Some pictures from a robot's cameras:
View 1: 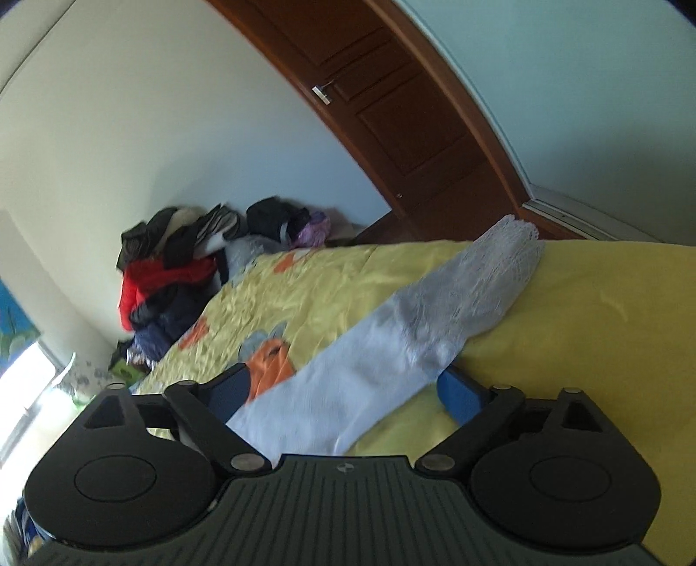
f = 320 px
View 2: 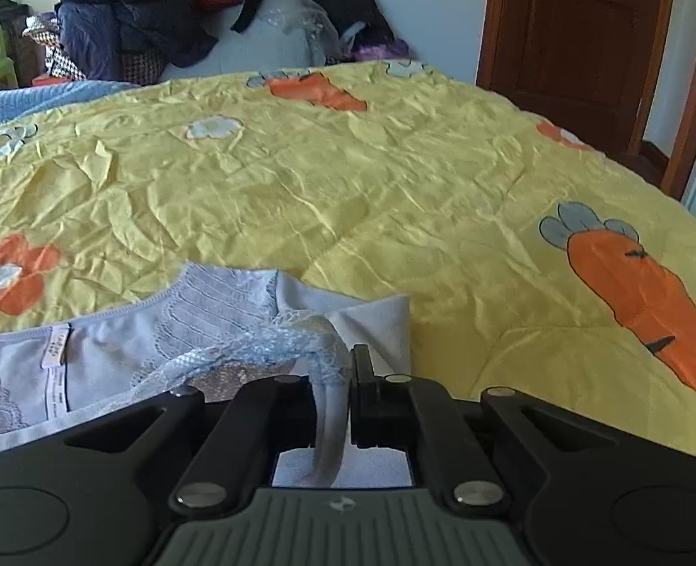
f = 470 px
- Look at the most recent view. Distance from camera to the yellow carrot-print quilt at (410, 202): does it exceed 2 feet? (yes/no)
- no
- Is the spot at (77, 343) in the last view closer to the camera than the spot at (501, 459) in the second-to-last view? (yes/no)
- no
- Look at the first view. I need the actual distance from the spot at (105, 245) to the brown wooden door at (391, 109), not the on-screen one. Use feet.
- 7.5 feet
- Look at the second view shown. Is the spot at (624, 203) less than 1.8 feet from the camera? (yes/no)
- yes
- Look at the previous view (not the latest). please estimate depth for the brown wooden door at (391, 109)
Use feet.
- 5.5 feet
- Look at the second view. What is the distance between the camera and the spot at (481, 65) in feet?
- 6.0 feet
